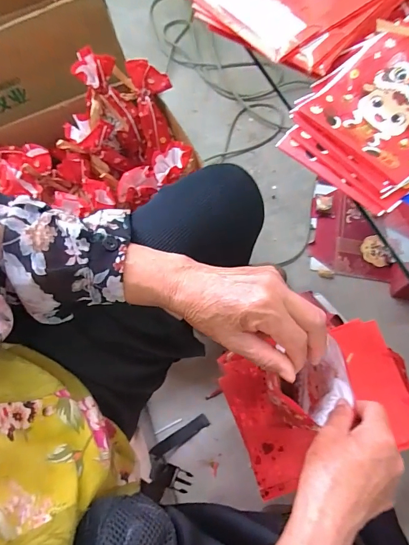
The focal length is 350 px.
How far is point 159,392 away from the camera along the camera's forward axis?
753mm

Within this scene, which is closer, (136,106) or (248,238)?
(248,238)

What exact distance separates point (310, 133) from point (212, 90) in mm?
852

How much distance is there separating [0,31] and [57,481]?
0.660 meters

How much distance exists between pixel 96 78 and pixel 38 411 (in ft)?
1.703

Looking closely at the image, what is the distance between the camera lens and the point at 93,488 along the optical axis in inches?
11.83

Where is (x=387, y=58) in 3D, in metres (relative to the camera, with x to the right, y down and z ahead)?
(0.209, -0.241, 0.389)

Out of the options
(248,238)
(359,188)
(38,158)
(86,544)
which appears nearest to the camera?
(86,544)

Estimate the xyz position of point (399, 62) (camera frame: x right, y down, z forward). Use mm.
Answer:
(220, -233, 382)

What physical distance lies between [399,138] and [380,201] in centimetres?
8.2

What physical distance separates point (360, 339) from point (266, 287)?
360 mm

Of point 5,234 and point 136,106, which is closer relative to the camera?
point 5,234

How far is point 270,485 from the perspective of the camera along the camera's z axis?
1.569 ft

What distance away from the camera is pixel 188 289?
294mm

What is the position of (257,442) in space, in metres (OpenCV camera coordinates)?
(0.083, 0.262, 0.508)

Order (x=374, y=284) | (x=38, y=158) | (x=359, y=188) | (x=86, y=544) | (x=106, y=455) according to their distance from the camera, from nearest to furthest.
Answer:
(x=86, y=544) → (x=106, y=455) → (x=359, y=188) → (x=38, y=158) → (x=374, y=284)

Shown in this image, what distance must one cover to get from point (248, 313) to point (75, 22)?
617mm

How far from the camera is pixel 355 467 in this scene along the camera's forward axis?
0.813 feet

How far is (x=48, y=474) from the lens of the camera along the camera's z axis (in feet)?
0.933

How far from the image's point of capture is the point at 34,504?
25.6cm

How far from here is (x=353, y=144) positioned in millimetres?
373

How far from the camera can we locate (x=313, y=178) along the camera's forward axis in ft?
3.051

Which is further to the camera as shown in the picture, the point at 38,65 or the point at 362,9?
the point at 38,65
